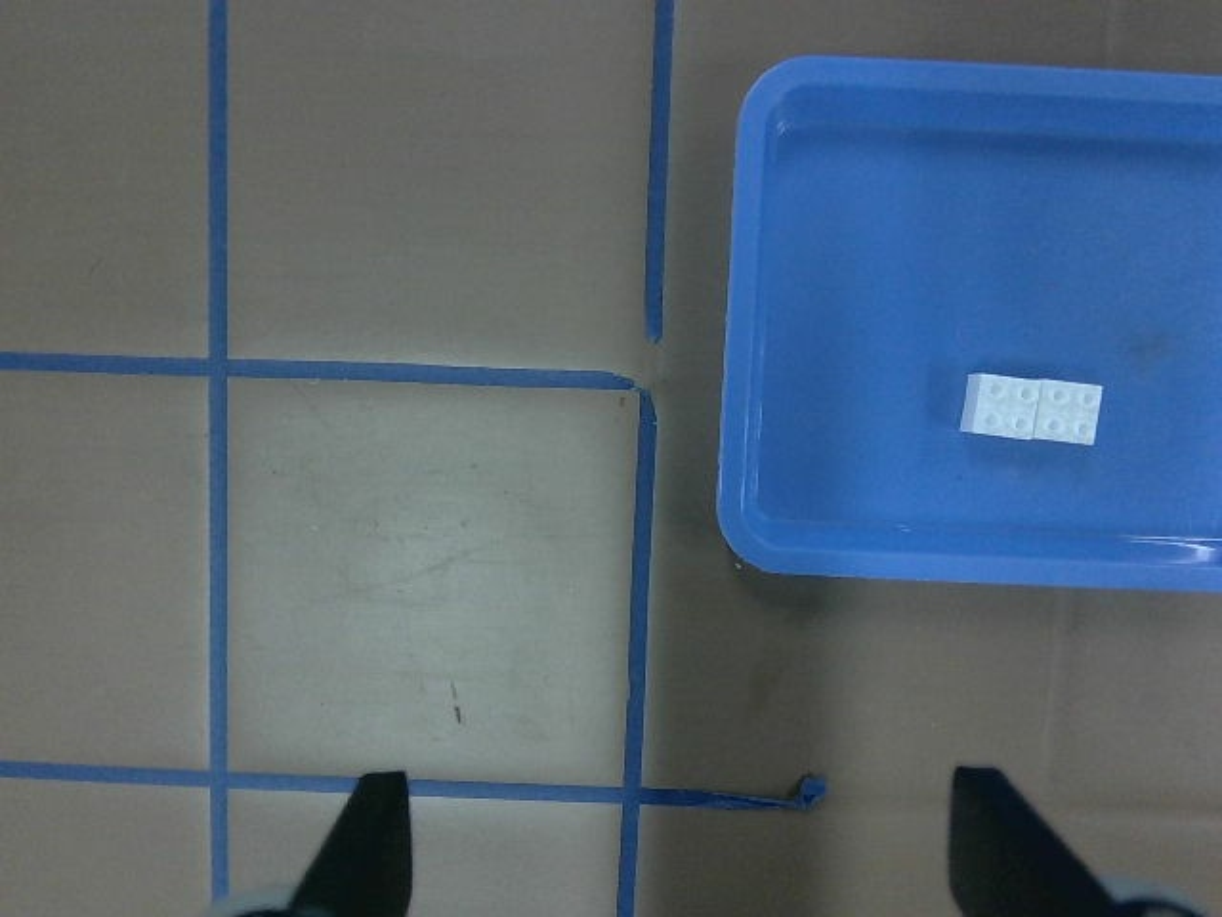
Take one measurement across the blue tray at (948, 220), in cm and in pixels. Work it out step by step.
True size ≈ 26.2 cm
Edges: (968, 579), (991, 65)
Size in the image = sqrt((991 - 968)^2 + (579 - 65)^2) = 515 px
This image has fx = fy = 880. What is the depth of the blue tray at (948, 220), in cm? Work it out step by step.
Depth = focal length * true size / size in the image = 880 * 26.2 / 515 = 44.8 cm
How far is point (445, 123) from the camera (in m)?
0.479
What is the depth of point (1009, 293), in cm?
48.3
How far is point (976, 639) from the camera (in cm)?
50.2
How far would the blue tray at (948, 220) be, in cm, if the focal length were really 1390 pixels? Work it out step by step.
Depth = focal length * true size / size in the image = 1390 * 26.2 / 515 = 70.7 cm
